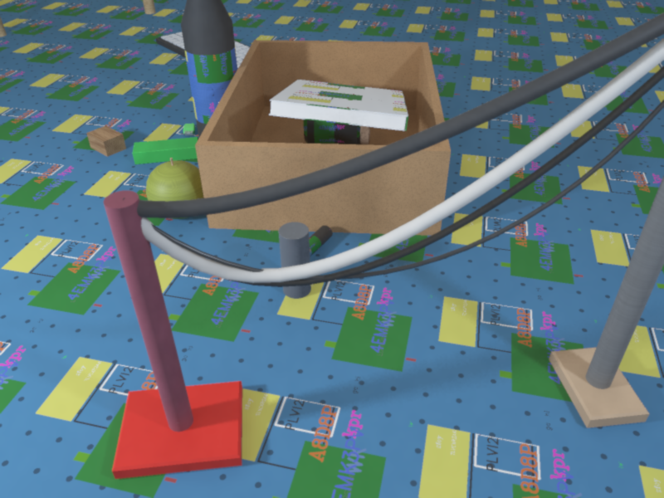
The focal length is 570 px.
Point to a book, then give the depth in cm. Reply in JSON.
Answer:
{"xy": [342, 104], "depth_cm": 70.8}

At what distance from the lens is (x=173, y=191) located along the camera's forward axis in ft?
2.361

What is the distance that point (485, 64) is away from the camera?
4.056 ft

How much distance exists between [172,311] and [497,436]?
1.166 feet

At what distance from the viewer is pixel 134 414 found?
0.499 m

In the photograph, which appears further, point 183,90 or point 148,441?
point 183,90

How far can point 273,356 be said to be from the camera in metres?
0.572

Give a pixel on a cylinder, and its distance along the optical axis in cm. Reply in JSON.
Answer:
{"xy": [295, 253], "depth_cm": 60.1}

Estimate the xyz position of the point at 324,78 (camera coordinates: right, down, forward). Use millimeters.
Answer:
(-14, -303, 1018)

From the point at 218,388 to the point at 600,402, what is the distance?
34.0cm

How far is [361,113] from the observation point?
68.6 cm

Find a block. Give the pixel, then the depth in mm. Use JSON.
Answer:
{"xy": [164, 150], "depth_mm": 885}

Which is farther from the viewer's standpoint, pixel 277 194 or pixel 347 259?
pixel 347 259

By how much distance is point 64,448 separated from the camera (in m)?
0.490

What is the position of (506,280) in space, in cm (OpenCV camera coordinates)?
(20.2, 3.6, 66.3)

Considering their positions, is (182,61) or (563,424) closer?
(563,424)

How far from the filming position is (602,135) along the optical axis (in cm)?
95.8

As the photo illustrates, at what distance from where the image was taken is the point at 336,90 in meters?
0.829

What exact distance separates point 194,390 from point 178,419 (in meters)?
0.046

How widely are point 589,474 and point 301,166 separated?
43.4 cm
